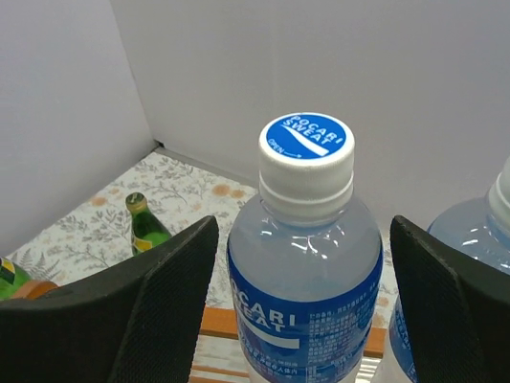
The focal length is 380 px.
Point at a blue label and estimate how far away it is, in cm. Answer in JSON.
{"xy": [302, 345], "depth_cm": 13.5}
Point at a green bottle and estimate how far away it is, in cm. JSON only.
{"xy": [149, 232], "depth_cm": 56.6}
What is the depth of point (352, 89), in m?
0.625
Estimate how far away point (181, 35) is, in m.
0.733
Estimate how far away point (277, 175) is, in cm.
11.0
